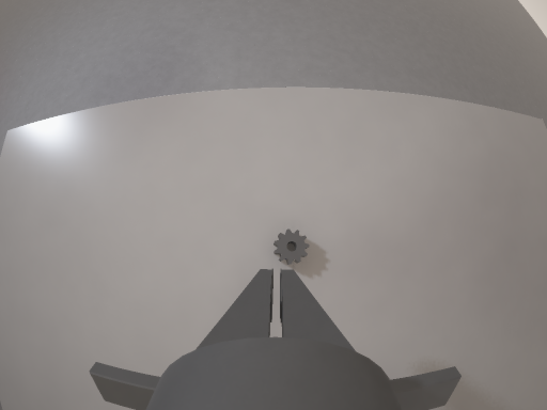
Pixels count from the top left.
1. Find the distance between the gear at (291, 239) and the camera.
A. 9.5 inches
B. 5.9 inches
A
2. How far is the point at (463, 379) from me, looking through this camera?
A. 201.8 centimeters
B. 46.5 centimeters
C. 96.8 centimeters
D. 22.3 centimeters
D
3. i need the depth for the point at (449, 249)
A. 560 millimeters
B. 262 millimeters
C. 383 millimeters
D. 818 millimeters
B
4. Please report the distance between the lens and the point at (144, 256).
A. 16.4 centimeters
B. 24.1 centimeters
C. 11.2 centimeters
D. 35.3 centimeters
B
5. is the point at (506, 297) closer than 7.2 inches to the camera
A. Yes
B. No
B
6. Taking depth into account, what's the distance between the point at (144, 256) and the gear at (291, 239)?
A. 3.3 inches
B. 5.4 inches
B
